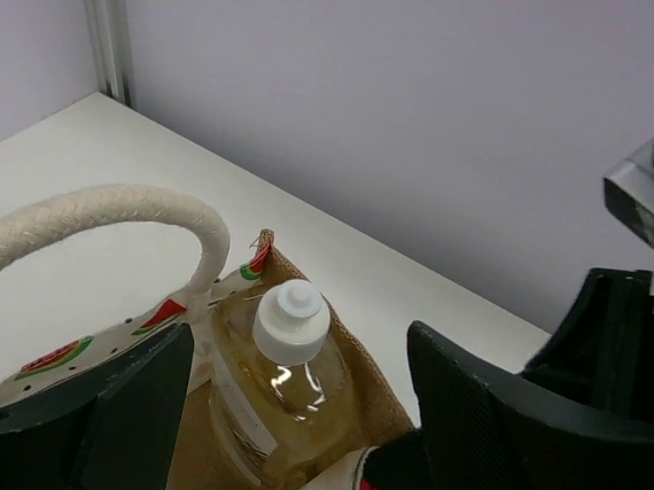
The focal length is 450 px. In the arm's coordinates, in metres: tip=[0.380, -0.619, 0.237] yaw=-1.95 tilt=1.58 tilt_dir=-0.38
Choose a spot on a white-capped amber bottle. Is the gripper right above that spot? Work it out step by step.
White-capped amber bottle: pixel (281, 391)
Going straight down, the gripper lands at: (271, 420)
Error right in the picture ≈ 0.003 m
Error up in the picture ≈ 0.009 m
Picture right, in the arm's axes = (cos(yaw), sin(yaw)) = (cos(-1.95), sin(-1.95)) = (-0.370, -0.929)
Picture up, in the arm's axes = (-sin(yaw), cos(yaw)) = (0.929, -0.370)
Move = error right · picture right + error up · picture up = 0.003 · (-0.370, -0.929) + 0.009 · (0.929, -0.370) = (0.007, -0.006) m
New position = tip + move = (0.380, -0.619) + (0.007, -0.006) = (0.387, -0.625) m
Distance to move = √(0.007² + (-0.006)²) = 0.009 m
Lined up (within 0.02 m)? 0.009 < 0.02, so yes
